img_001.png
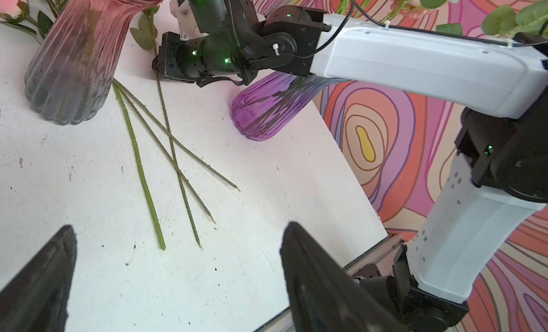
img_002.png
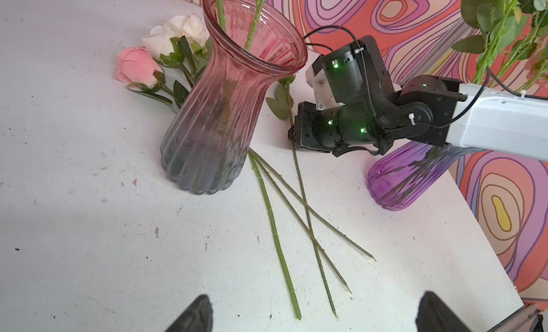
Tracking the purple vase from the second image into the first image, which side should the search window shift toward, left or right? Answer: left
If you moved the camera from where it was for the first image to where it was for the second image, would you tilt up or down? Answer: up
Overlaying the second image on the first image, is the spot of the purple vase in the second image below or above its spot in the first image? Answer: below
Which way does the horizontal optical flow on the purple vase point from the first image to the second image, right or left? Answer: right
